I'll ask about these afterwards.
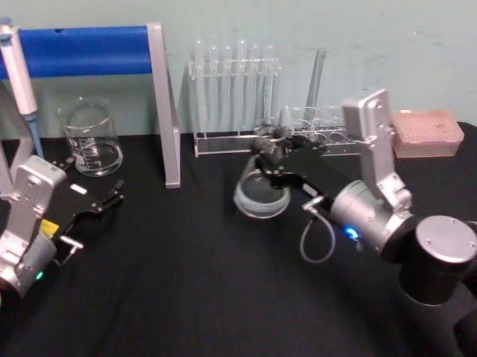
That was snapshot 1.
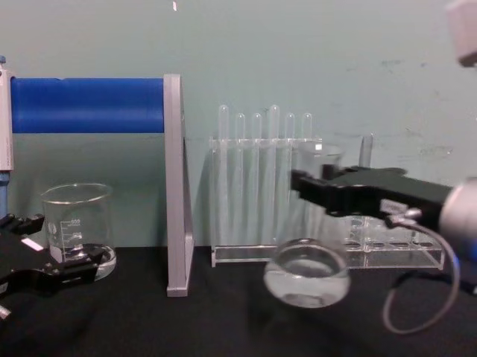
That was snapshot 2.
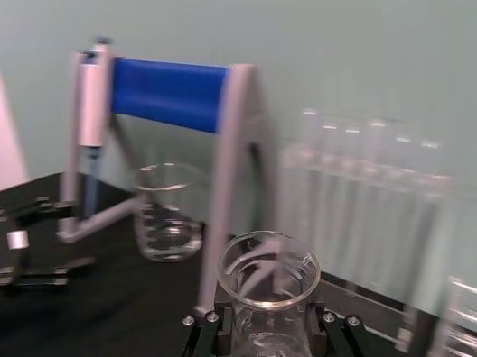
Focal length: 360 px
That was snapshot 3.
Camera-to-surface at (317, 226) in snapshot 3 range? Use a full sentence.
In camera coordinates, the surface at (317, 226) in snapshot 3 has a depth of 45.9 cm.

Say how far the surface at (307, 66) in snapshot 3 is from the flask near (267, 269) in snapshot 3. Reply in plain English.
Straight-line distance, the surface at (307, 66) in snapshot 3 to the flask near (267, 269) in snapshot 3: 29.4 cm.

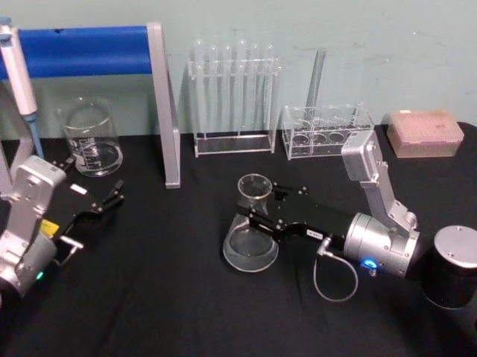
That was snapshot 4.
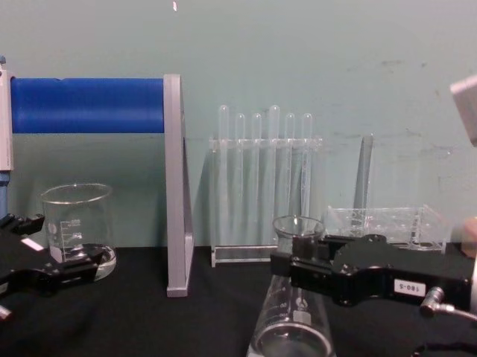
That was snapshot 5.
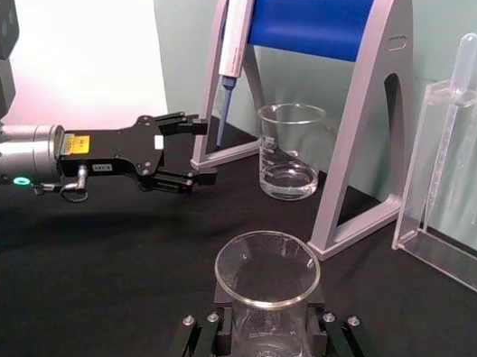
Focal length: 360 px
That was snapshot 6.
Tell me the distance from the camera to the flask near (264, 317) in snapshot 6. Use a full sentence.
The flask near (264, 317) in snapshot 6 has a depth from the camera of 14.1 cm.

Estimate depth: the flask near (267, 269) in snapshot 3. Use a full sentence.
From the lens, the flask near (267, 269) in snapshot 3 is about 16.9 cm away.

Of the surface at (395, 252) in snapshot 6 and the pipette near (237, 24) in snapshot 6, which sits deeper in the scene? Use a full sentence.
Given the surface at (395, 252) in snapshot 6 and the pipette near (237, 24) in snapshot 6, the farther one from the lens is the pipette near (237, 24) in snapshot 6.

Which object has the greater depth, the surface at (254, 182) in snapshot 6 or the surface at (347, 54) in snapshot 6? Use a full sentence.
Between the surface at (254, 182) in snapshot 6 and the surface at (347, 54) in snapshot 6, the object deeper in the scene is the surface at (254, 182) in snapshot 6.

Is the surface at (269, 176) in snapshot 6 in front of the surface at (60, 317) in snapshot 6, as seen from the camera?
No.

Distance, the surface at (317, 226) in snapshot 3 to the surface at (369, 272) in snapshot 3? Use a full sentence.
distance from the surface at (317, 226) in snapshot 3 to the surface at (369, 272) in snapshot 3 is roughly 8.5 cm

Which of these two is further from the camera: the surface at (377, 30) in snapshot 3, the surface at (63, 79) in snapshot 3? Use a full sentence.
Of the surface at (377, 30) in snapshot 3 and the surface at (63, 79) in snapshot 3, the one sitting further away is the surface at (63, 79) in snapshot 3.

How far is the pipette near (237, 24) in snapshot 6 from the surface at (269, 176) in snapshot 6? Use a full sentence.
The straight-line distance between the pipette near (237, 24) in snapshot 6 and the surface at (269, 176) in snapshot 6 is 20.6 cm.

